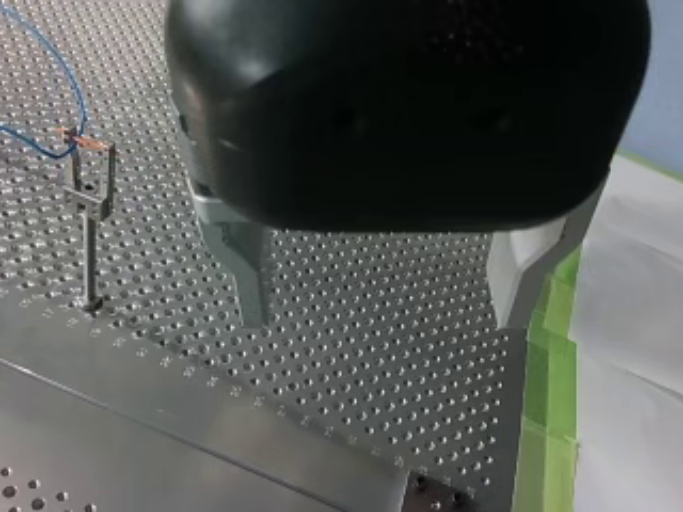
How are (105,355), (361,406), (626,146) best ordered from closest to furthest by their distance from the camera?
(105,355)
(361,406)
(626,146)

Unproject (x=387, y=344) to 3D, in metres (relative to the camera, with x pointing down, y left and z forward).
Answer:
(0.081, -0.042, 0.588)

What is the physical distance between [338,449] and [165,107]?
44.2 centimetres

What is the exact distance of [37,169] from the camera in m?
0.615

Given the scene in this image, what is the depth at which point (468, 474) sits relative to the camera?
51.6 centimetres

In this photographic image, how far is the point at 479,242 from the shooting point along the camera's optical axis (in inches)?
28.73

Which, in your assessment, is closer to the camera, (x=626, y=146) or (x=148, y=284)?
(x=148, y=284)

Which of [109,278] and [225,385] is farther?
[109,278]

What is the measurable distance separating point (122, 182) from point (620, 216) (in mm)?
616

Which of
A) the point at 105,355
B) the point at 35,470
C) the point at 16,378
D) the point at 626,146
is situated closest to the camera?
the point at 35,470

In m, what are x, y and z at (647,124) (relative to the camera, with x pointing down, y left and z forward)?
(-0.220, -0.513, 1.106)

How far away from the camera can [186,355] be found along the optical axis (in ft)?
1.704

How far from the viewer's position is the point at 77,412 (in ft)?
1.512

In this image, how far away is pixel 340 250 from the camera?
25.84 inches

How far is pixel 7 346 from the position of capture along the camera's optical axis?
482mm

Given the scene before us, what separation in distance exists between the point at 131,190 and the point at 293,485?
328 millimetres

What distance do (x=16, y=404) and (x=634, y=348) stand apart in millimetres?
583

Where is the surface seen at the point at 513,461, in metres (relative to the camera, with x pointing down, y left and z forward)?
(0.171, -0.142, 0.537)

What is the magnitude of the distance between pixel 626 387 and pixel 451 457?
22.5 centimetres

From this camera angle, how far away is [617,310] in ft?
2.354

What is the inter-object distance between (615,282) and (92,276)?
22.27 inches

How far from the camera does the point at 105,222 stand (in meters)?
0.593
